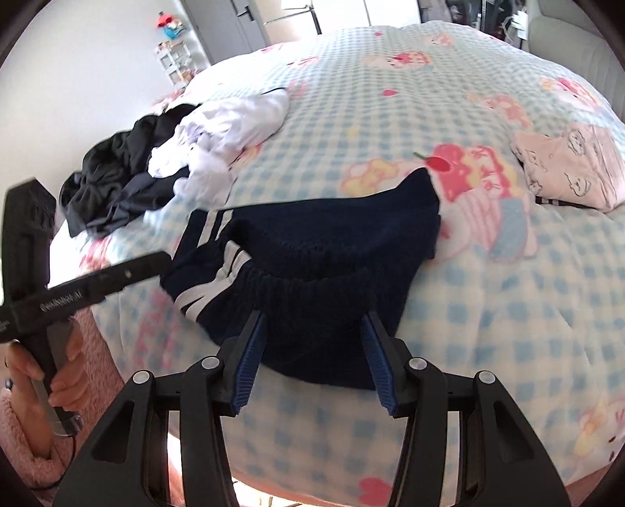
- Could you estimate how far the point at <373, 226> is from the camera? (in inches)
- about 7.4 inches
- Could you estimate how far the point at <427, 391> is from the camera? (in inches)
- about 2.4 inches
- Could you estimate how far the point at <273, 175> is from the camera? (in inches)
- about 11.7 inches
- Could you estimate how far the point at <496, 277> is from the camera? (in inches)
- about 5.9 inches
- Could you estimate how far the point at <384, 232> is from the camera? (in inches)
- about 6.9 inches
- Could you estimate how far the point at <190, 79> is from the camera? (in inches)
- about 74.0 inches
